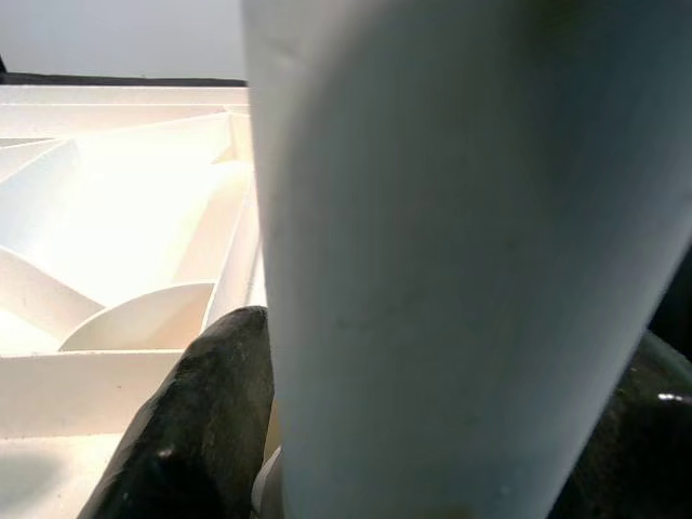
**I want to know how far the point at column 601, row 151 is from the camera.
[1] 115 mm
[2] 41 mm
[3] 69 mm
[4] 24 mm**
[2] 41 mm

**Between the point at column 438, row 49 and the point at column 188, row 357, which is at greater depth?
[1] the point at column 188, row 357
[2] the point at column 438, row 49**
[1] the point at column 188, row 357

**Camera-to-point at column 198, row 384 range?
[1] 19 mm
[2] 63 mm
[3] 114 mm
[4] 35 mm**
[2] 63 mm

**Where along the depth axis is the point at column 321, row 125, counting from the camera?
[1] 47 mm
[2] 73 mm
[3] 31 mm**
[1] 47 mm

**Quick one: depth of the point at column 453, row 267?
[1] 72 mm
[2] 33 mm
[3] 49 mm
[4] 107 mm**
[3] 49 mm

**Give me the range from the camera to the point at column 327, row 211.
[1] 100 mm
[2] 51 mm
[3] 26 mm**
[2] 51 mm

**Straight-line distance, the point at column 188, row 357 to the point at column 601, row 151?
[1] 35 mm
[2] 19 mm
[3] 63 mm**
[3] 63 mm

